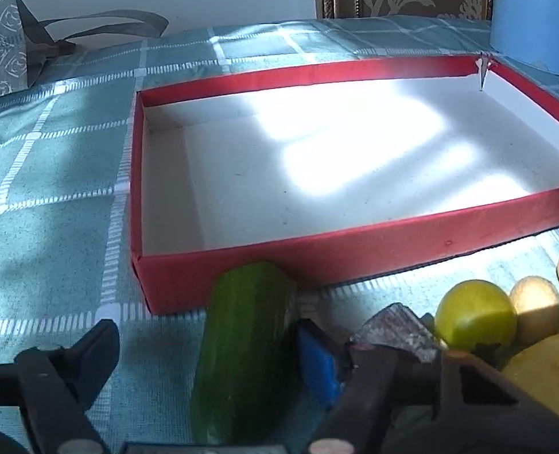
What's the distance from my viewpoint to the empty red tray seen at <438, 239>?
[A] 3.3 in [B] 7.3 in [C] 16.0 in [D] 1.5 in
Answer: [B]
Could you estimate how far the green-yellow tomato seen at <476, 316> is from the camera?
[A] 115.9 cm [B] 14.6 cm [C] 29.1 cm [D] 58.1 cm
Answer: [B]
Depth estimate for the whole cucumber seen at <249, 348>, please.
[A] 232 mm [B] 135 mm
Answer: [B]
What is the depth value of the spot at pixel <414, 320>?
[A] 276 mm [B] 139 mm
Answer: [B]
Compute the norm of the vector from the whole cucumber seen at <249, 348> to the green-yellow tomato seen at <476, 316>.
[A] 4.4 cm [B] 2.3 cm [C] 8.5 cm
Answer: [C]
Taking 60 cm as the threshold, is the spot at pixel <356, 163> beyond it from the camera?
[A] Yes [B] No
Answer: [B]
